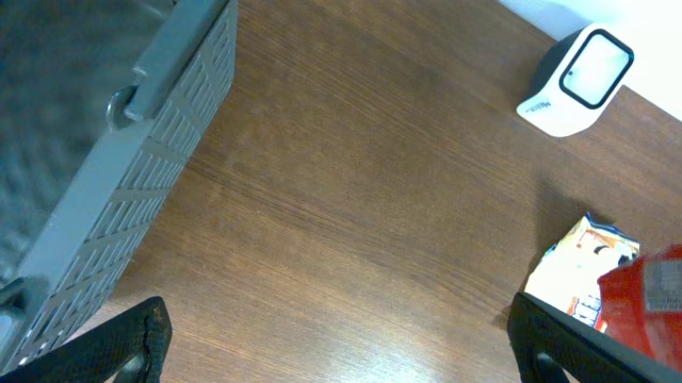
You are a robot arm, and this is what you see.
- Fingertips to the grey basket located at <60, 276>: how far? Round it. Don't use digits.
- thirteen centimetres
